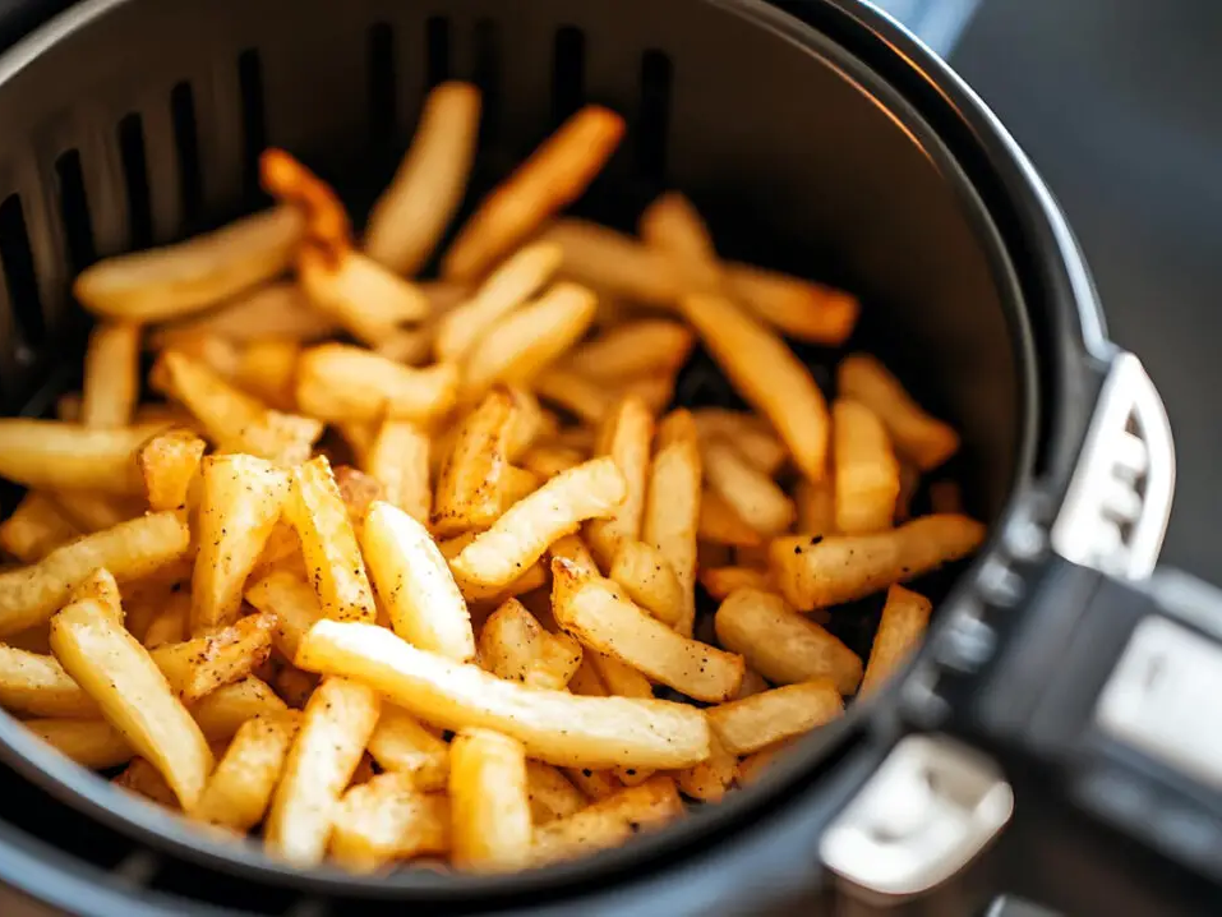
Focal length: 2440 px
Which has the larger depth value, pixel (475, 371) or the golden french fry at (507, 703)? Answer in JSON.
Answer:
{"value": "pixel (475, 371)"}
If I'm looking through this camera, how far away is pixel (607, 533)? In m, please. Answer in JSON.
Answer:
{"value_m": 0.433}
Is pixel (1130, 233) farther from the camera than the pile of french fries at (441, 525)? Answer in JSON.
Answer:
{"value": true}
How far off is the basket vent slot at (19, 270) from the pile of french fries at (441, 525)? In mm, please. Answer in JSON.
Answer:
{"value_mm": 102}
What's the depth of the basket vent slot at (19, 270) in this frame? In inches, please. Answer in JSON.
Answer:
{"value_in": 18.5}
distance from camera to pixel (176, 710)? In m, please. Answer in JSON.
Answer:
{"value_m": 0.385}
